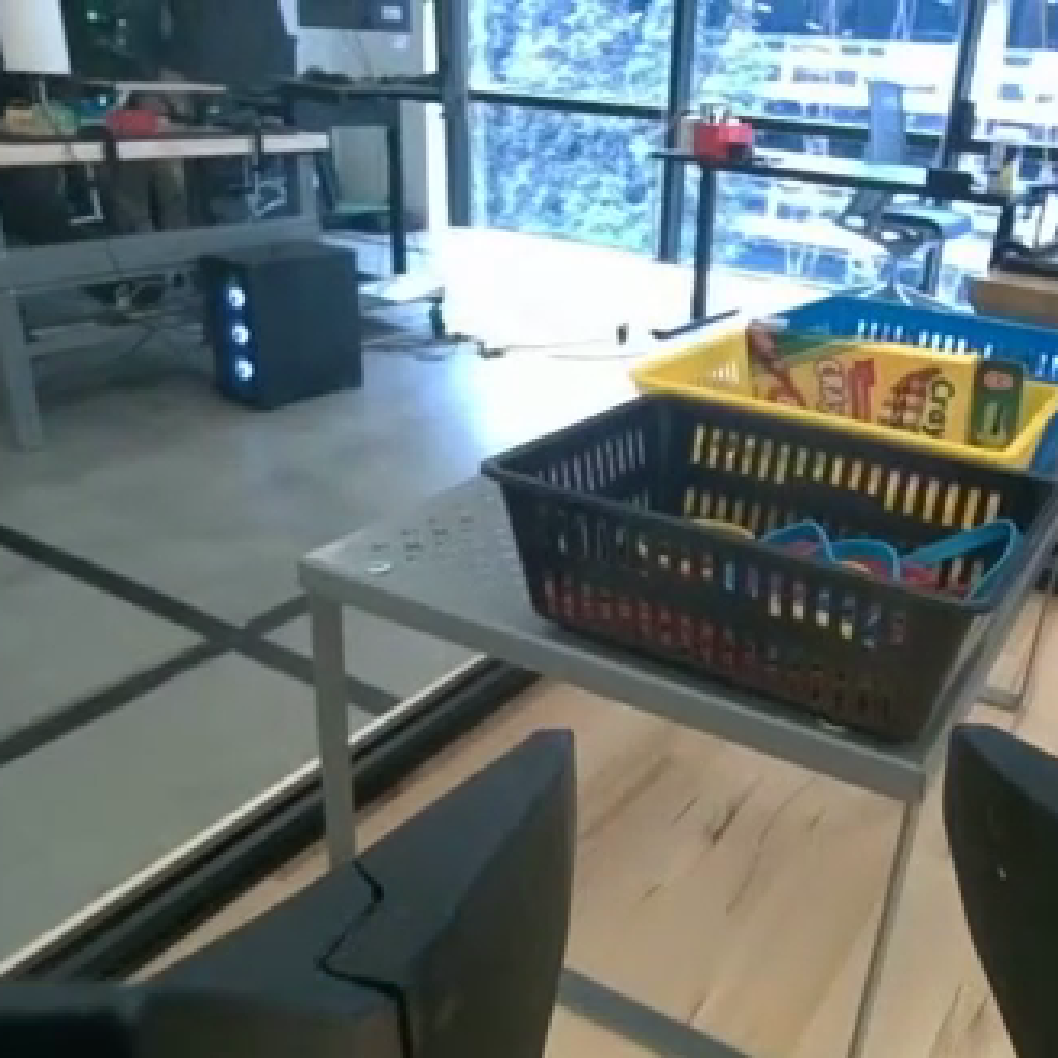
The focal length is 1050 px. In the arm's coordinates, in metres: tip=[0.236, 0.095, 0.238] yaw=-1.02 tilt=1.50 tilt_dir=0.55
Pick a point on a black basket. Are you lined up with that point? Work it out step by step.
Black basket: at (740, 614)
Spot straight below the gripper: below the picture
Error right in the picture ~ 0.009 m
Error up in the picture ~ 0.170 m
Picture right, in the arm's axes = (cos(yaw), sin(yaw)) = (cos(-1.02), sin(-1.02)) = (0.523, -0.852)
Picture up, in the arm's axes = (-sin(yaw), cos(yaw)) = (0.852, 0.523)
Move = error right * picture right + error up * picture up = 0.009 * (0.523, -0.852) + 0.170 * (0.852, 0.523) = (0.150, 0.081) m
Goal = tip + move = (0.236, 0.095) + (0.150, 0.081) = (0.386, 0.176) m
Length of the move = sqrt(0.150**2 + 0.081**2) = 0.170 m
Lined up (within 0.02 m)? 0.170 >= 0.02, so no
